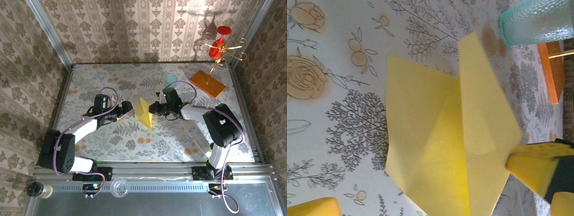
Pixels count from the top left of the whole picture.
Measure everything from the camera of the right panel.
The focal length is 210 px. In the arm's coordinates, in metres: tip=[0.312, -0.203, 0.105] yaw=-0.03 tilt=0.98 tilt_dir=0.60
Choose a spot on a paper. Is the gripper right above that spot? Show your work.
Paper: at (449, 138)
Going straight down, the gripper lands at: (349, 181)
Error right in the image ≈ 0.105 m
Error up in the image ≈ 0.030 m
Image right, in the arm's axes = (cos(yaw), sin(yaw)) = (cos(-0.03), sin(-0.03)) = (1.000, -0.030)
Image up, in the arm's axes = (-sin(yaw), cos(yaw)) = (0.030, 1.000)
Move = error right × image right + error up × image up = 0.105 × (1.000, -0.030) + 0.030 × (0.030, 1.000) = (0.106, 0.027) m
Target = tip + move = (0.312, -0.203) + (0.106, 0.027) = (0.418, -0.176) m
Distance to move = √(0.106² + 0.027²) = 0.109 m
Lined up (within 0.02 m)? 0.109 ≥ 0.02, so no
